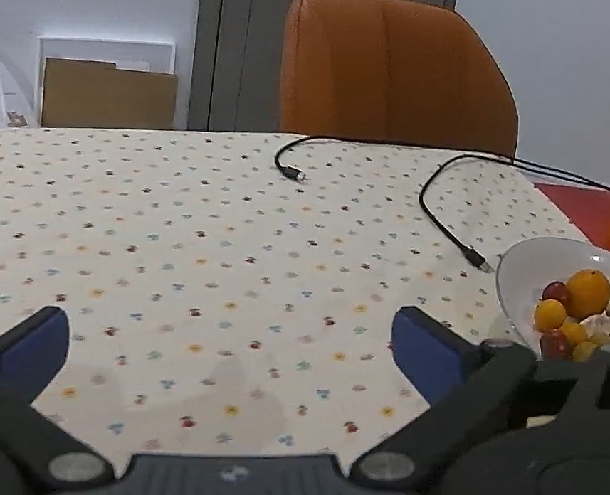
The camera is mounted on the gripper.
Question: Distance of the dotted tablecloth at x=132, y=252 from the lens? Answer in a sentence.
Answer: The dotted tablecloth at x=132, y=252 appears at a camera distance of 38.3 cm.

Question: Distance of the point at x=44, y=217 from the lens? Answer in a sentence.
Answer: The point at x=44, y=217 appears at a camera distance of 39.5 cm.

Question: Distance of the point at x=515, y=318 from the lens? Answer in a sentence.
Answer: The point at x=515, y=318 appears at a camera distance of 36.1 cm.

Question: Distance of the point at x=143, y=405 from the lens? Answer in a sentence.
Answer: The point at x=143, y=405 appears at a camera distance of 27.5 cm.

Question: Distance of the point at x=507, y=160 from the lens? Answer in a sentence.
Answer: The point at x=507, y=160 appears at a camera distance of 68.0 cm.

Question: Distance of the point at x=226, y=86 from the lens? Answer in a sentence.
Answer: The point at x=226, y=86 appears at a camera distance of 174.1 cm.

